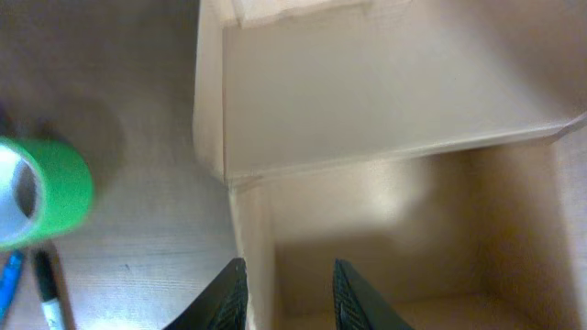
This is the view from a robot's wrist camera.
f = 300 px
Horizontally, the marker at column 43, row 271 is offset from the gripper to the left.
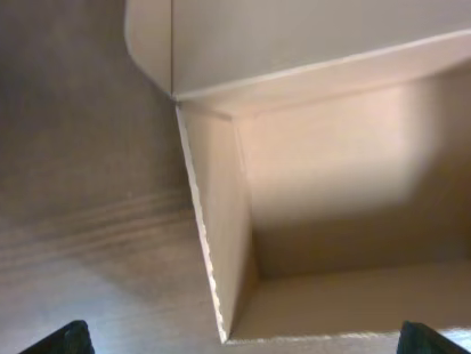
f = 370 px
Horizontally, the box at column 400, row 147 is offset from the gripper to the right.
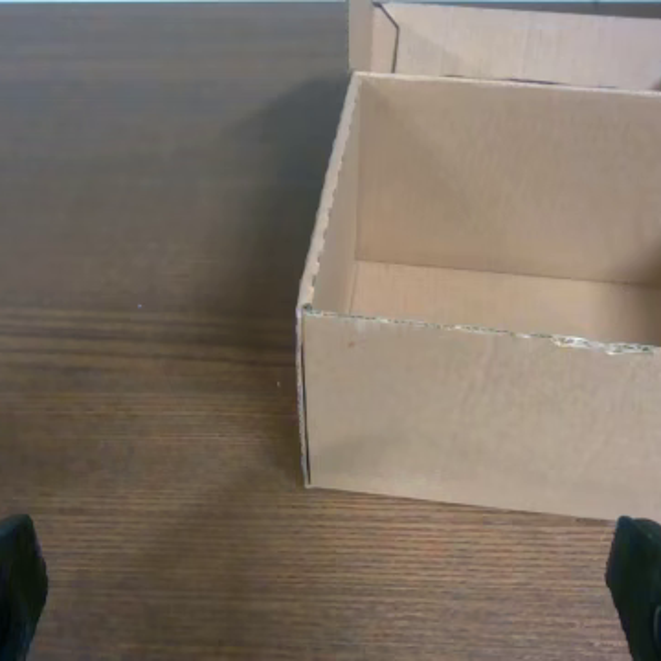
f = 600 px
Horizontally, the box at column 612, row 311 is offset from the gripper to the right.
